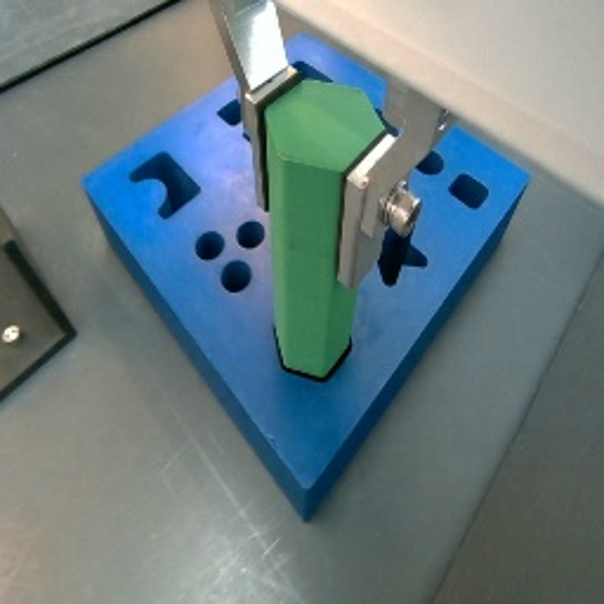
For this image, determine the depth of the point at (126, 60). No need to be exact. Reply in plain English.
It's about 43 cm away.
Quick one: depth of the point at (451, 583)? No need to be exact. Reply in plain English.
It's about 18 cm away.
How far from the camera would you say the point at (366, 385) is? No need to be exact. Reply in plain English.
About 19 cm from the camera.
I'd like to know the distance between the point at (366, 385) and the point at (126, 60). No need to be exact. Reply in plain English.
Looks like 42 cm.
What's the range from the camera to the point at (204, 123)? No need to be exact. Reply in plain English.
Estimated at 29 cm.
